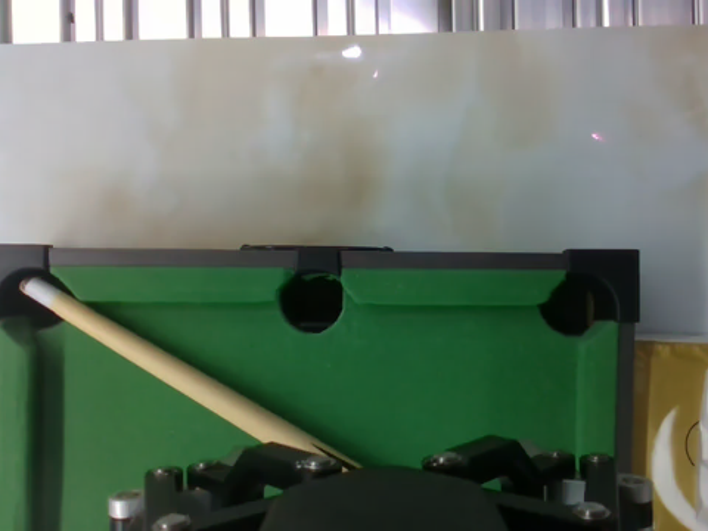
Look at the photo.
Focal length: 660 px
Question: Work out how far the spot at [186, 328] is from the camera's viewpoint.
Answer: 37.2 centimetres.

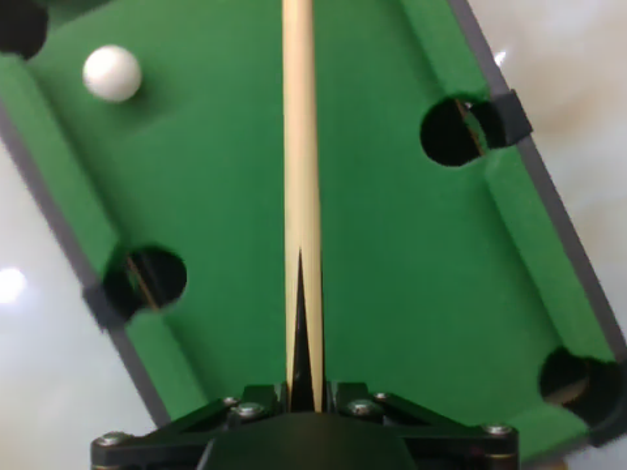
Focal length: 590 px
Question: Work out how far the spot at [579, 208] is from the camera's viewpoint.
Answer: 36.1 centimetres.

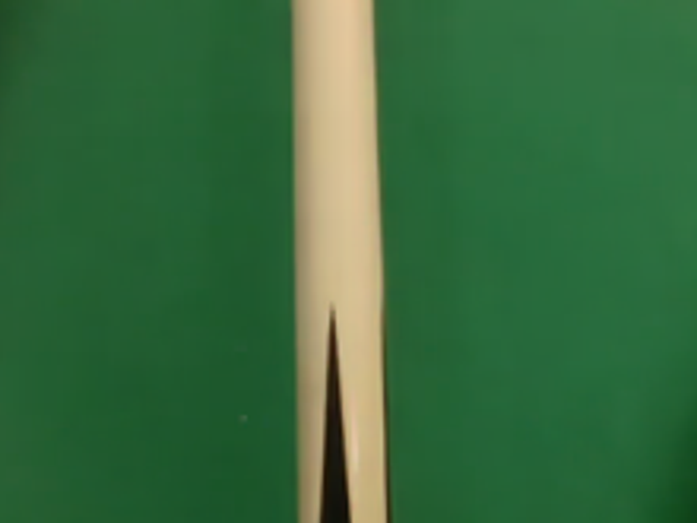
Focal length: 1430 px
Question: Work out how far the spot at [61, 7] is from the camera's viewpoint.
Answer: 28.8 centimetres.

